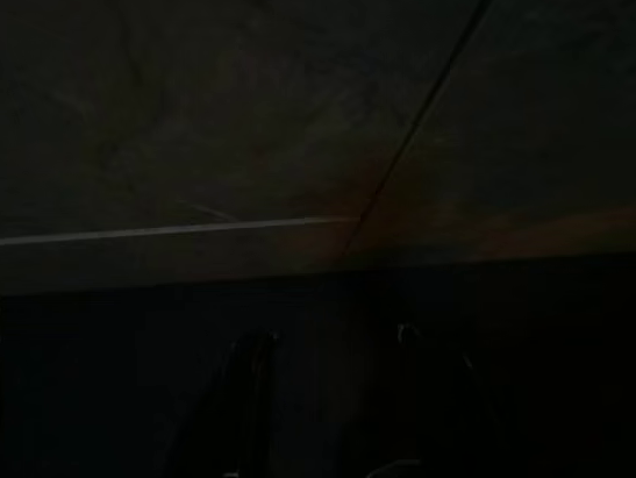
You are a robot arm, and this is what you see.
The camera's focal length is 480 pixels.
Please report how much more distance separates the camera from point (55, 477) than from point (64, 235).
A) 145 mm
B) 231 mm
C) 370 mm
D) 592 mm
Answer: B
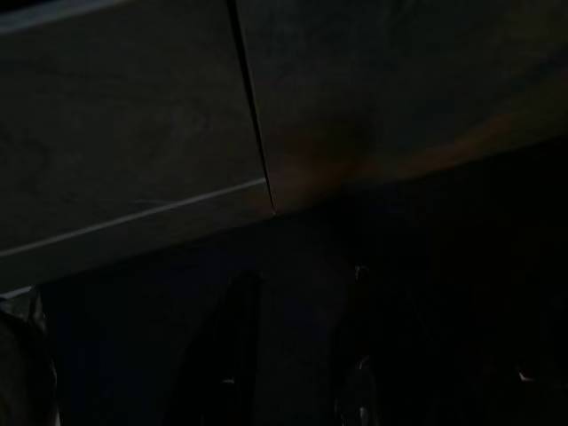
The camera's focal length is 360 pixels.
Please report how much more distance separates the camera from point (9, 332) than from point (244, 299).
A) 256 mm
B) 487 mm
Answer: B
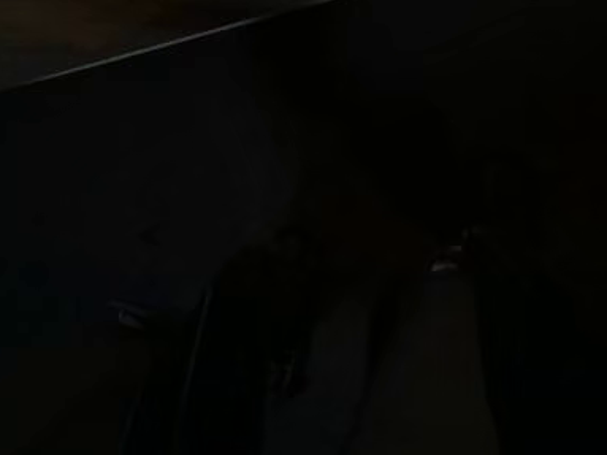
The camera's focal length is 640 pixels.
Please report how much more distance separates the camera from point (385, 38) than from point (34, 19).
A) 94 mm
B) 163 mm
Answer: B
